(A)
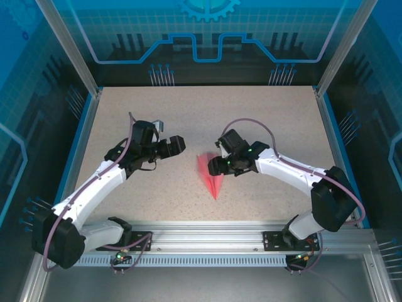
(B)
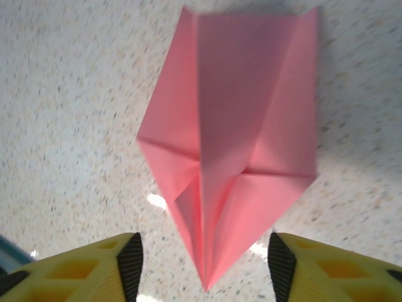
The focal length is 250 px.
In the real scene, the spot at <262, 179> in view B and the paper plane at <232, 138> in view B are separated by 3 centimeters, point to point.
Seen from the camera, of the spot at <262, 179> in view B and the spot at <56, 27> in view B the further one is the spot at <56, 27> in view B.
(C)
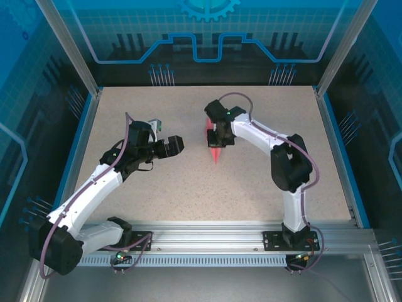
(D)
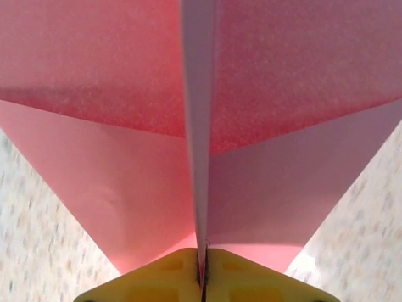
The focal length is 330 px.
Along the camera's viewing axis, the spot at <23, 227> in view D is 20 centimeters out.
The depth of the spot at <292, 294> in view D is 7 centimeters.
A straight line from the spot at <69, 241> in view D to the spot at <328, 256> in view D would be 14 centimeters long.
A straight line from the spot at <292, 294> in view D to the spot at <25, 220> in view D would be 18 centimeters long.
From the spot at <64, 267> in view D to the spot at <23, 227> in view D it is 3 centimeters.
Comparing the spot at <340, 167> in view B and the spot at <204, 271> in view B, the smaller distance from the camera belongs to the spot at <340, 167> in view B.
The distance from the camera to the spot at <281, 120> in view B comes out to 16 centimeters.
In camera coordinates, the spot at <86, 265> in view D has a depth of 19 centimeters.
